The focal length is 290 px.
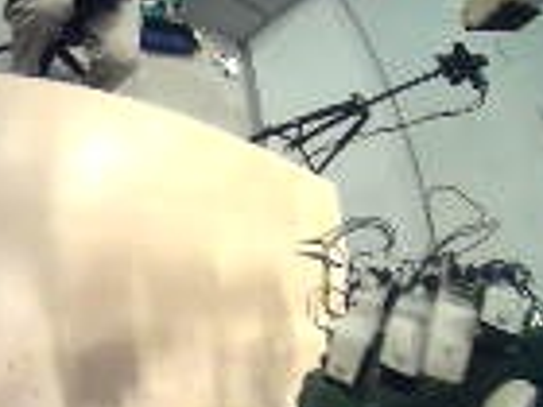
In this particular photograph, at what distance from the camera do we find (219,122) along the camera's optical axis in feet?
5.795

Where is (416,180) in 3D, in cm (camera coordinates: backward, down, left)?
(-118.3, -12.7, -58.5)

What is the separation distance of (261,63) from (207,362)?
2027 mm

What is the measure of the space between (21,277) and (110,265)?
11.1cm

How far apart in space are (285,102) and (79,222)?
1.619 meters

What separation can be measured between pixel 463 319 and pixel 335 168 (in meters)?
1.389

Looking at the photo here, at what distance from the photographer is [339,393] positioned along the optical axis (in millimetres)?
138

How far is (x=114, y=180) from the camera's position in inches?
15.37

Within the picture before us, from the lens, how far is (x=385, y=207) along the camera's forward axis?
1.243m

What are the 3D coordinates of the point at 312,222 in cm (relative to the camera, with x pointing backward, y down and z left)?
(-74.7, 4.6, -10.2)

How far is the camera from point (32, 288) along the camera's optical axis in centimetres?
25.2

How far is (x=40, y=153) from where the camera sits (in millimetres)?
326

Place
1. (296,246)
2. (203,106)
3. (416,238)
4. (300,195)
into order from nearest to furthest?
1. (296,246)
2. (300,195)
3. (416,238)
4. (203,106)

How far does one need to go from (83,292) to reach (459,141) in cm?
130.3

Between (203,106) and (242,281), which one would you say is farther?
(203,106)

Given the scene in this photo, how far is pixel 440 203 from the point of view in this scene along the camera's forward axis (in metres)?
1.092

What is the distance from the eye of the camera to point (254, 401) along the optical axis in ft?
1.314

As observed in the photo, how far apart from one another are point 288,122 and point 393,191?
535mm

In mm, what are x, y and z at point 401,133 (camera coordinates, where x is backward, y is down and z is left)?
(-1276, -330, -552)

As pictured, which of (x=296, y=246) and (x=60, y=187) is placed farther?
(x=296, y=246)

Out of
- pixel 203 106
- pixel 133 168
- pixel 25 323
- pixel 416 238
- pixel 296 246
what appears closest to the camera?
pixel 25 323

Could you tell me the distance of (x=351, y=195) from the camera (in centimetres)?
136.3

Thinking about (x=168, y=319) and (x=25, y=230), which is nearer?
(x=25, y=230)
